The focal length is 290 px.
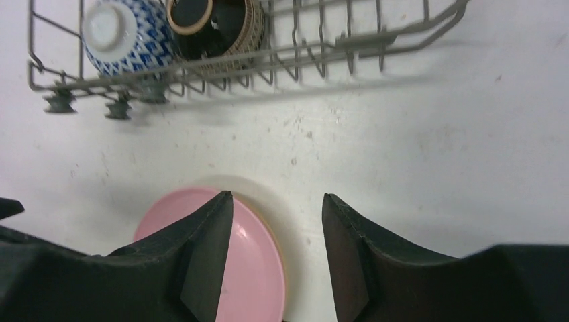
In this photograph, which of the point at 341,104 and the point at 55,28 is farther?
the point at 55,28

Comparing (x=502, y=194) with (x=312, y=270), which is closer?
(x=502, y=194)

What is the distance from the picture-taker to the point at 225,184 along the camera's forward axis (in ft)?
1.138

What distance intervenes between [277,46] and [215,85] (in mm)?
86

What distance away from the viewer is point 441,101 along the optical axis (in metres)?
0.278

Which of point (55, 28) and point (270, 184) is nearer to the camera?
point (270, 184)

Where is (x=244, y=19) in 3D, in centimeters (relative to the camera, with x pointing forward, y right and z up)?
(29.0, -3.8, 14.1)

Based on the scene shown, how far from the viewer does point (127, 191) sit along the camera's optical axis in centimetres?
39.1

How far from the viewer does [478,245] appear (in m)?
0.265

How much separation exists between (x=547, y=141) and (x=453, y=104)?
8.1 cm

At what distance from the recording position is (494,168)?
0.263 meters

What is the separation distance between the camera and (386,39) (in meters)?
0.223

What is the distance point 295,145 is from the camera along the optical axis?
12.66 inches

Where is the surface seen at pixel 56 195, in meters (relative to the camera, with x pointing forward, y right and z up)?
(0.433, -0.341, -0.053)

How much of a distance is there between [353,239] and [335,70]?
0.258 m

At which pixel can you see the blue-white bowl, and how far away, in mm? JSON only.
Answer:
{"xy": [124, 30], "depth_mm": 314}

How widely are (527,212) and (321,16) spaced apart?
0.895ft

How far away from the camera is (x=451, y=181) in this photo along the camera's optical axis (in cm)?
27.4
